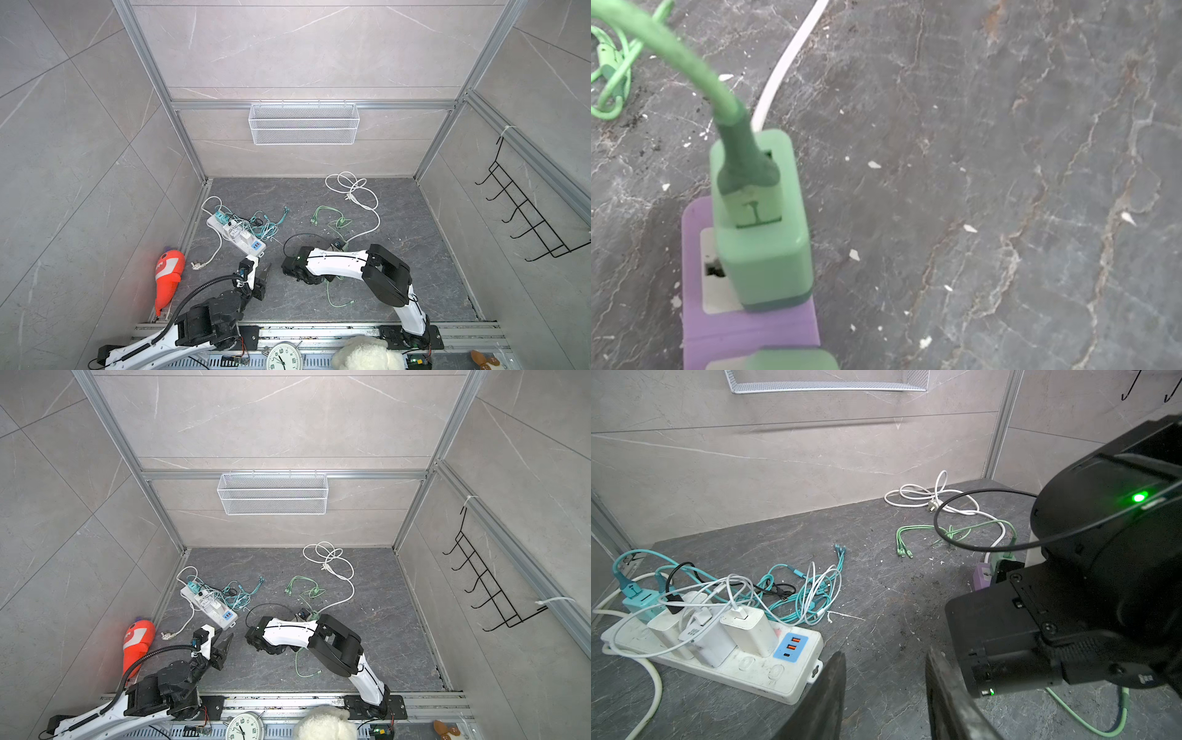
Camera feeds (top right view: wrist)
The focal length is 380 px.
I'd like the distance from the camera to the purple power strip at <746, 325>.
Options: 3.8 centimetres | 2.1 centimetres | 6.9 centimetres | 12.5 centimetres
12.5 centimetres
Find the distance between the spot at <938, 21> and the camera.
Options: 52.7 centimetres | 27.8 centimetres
27.8 centimetres
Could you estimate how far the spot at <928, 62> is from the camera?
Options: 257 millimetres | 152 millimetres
257 millimetres
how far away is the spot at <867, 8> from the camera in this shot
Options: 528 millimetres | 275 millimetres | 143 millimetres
275 millimetres
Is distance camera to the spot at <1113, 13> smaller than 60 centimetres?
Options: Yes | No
Yes
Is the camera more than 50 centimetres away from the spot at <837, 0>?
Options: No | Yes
No
